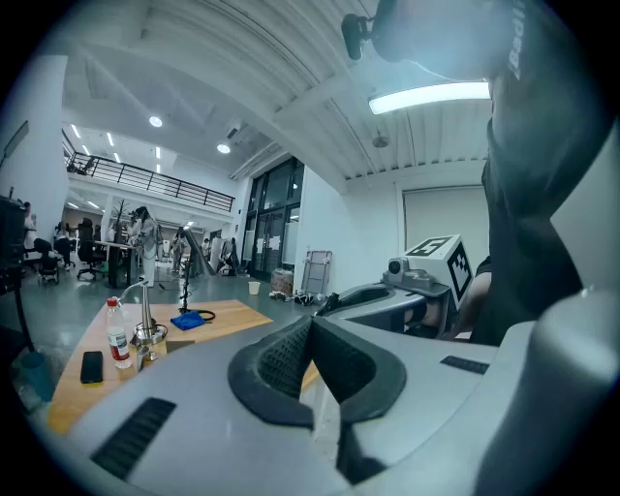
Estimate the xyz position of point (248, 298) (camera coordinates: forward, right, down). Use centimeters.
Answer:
(258.5, -118.1, 100.0)

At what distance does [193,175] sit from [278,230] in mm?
3661

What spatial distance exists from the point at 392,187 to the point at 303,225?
6.550 ft

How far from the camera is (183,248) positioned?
11.355ft

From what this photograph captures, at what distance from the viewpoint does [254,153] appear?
13.920ft

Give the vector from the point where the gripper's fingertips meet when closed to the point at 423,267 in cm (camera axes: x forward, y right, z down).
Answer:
(3.2, 12.2, -2.9)

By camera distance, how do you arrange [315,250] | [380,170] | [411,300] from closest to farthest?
[411,300] < [380,170] < [315,250]

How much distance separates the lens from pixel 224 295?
8.082 ft

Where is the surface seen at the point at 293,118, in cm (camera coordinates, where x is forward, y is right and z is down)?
(139.5, -20.4, -151.5)

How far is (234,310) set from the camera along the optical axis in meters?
0.908

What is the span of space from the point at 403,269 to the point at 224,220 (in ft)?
19.545

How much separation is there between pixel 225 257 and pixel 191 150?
3909mm

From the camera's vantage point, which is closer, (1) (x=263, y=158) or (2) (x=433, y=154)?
(2) (x=433, y=154)

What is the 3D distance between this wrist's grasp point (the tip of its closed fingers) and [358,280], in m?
2.544

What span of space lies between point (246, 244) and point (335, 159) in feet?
13.901

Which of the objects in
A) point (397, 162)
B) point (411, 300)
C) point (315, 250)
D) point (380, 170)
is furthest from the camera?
point (315, 250)

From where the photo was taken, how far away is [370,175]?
96.88 inches

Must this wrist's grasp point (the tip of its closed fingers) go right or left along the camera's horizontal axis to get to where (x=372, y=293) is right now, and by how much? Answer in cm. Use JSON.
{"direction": "right", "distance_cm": 6.9}

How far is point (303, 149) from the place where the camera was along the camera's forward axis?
5.707 ft

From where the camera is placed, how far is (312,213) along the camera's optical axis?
322.3cm

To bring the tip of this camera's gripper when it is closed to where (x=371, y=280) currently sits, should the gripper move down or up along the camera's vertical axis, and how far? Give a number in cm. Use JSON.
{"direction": "down", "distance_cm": 51.7}

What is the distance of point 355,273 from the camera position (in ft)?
8.219

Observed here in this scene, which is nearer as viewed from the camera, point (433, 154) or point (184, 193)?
point (433, 154)

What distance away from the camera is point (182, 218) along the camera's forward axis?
397.4cm

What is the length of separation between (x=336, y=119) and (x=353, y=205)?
1556 millimetres

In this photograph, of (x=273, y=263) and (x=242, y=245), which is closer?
(x=273, y=263)

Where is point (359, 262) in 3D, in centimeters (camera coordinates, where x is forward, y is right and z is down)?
(248.4, 87.1, 27.1)
